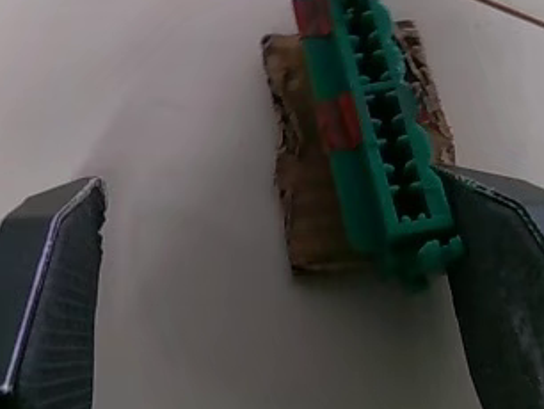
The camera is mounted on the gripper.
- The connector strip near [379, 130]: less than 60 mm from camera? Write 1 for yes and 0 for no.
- 0
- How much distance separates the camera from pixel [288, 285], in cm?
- 10.6 cm
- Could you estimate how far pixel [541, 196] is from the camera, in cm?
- 8.4 cm
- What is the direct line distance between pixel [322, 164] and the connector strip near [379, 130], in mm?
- 10 mm
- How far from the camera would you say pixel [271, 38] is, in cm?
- 12.0 cm
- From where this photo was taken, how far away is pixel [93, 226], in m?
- 0.100 m
